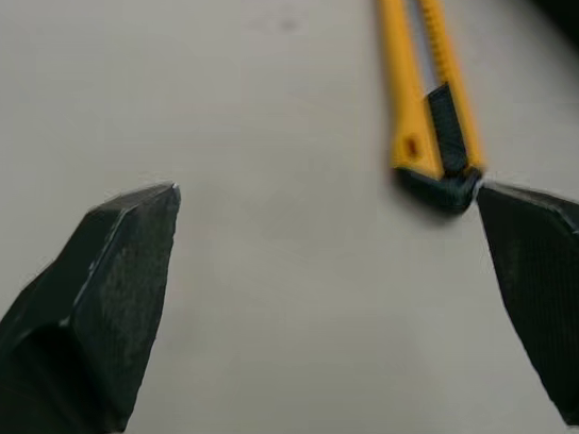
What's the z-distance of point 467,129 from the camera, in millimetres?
Maybe 163 millimetres.

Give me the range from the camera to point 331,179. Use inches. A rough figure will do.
6 inches, roughly.

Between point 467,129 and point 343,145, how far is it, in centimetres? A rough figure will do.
roughly 5 centimetres

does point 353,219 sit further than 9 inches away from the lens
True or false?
False

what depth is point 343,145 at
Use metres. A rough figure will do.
0.16 metres or so.

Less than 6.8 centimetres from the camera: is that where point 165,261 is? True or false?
False

